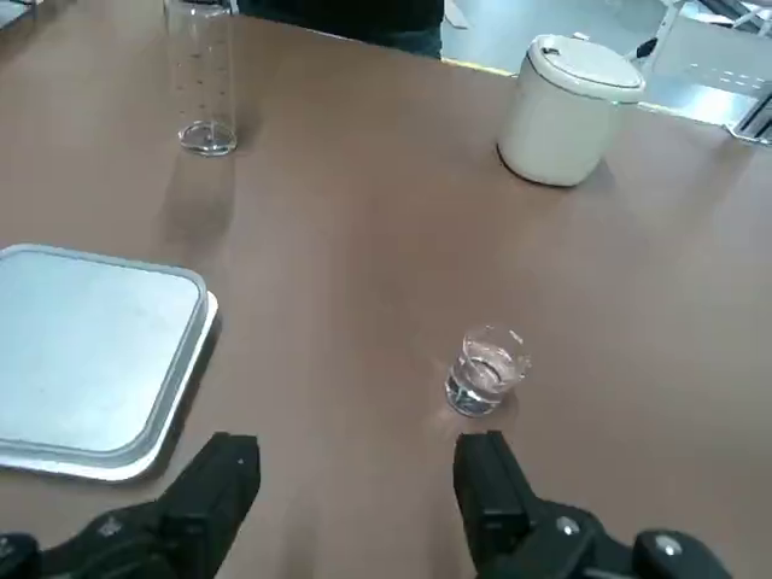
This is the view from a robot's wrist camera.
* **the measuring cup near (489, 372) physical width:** 0.048 m.
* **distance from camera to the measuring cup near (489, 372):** 0.334 m.
